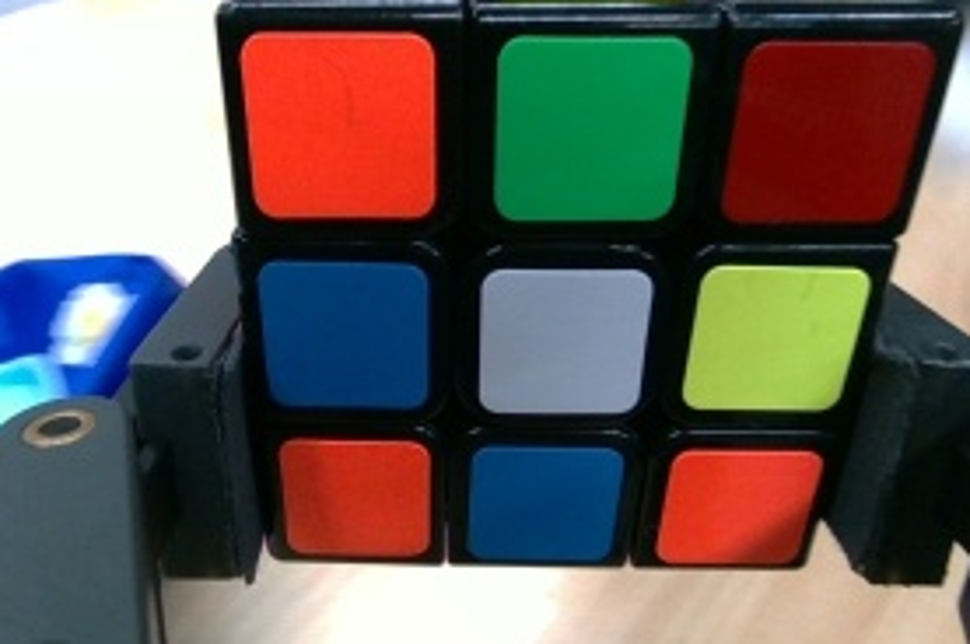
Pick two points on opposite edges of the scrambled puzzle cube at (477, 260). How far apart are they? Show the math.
Actual size ≈ 6.1 cm
Edge pixels: (239, 260), (891, 260)
Size in the image = 891 − 239 = 652 px
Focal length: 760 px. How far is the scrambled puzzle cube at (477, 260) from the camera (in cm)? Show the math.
Distance from the camera = focal length × actual size / size in the image = 760 × 6.1 / 652 = 7.1 cm
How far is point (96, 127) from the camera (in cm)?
33.4
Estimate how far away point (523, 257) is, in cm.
7.0
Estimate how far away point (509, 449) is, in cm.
7.8
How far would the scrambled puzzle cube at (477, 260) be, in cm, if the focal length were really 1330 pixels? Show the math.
Distance from the camera = focal length × actual size / size in the image = 1330 × 6.1 / 652 = 12.4 cm
